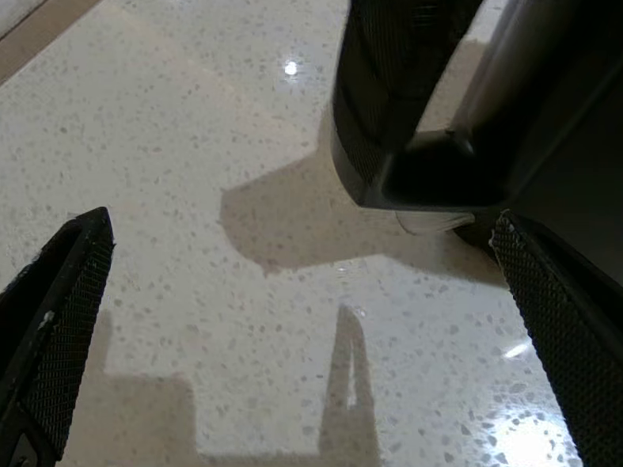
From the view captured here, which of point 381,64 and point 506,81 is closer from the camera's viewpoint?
point 381,64

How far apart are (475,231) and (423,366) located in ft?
0.204

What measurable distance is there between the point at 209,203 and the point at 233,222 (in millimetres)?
17

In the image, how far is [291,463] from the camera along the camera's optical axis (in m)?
0.209

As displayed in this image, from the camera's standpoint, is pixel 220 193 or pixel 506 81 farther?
pixel 220 193

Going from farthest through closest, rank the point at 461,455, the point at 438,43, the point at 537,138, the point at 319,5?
the point at 319,5 > the point at 461,455 > the point at 537,138 > the point at 438,43

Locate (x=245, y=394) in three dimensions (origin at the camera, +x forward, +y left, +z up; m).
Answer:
(0.220, 0.030, -0.070)

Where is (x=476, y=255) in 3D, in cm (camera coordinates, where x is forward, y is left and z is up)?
(24.1, -7.4, -1.0)

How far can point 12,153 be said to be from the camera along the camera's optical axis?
274mm

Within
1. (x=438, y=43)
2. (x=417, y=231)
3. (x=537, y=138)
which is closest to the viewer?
(x=438, y=43)

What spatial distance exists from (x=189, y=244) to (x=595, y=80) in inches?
7.00

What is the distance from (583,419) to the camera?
93mm

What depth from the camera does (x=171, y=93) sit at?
0.285 metres

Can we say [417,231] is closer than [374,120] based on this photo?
No

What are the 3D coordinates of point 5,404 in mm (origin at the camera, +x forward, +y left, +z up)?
(66, 42, -24)

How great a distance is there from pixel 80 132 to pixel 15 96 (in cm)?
5.4

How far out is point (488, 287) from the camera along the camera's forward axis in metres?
0.235

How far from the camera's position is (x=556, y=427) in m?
0.212

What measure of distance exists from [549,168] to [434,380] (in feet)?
0.326

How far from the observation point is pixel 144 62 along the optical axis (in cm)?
29.4

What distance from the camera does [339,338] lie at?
0.228 meters

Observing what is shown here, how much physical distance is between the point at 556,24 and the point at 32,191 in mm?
251

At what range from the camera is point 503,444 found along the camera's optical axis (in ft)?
0.689
